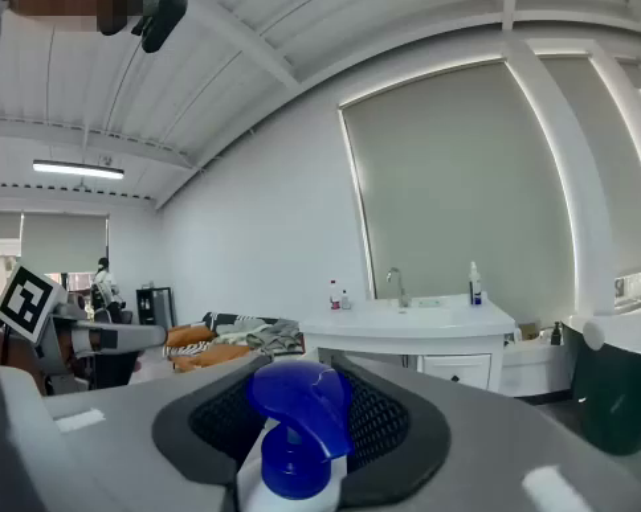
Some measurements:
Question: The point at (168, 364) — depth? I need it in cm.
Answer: 162.2 centimetres.

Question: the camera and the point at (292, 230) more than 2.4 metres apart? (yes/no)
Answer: No.

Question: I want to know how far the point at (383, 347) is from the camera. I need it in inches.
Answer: 33.7 inches.

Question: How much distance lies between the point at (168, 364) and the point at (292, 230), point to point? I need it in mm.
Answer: 1933 millimetres.

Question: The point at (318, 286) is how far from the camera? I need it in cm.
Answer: 154.3 centimetres.

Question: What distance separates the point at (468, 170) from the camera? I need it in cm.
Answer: 116.2 centimetres.

